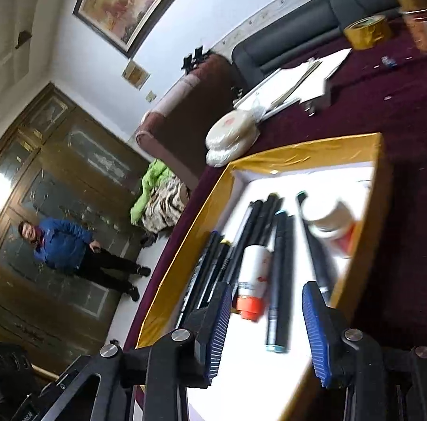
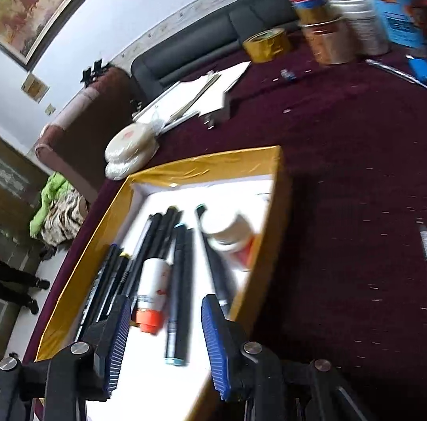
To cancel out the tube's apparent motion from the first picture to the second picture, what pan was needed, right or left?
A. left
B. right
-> A
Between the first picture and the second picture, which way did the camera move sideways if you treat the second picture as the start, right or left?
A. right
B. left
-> B
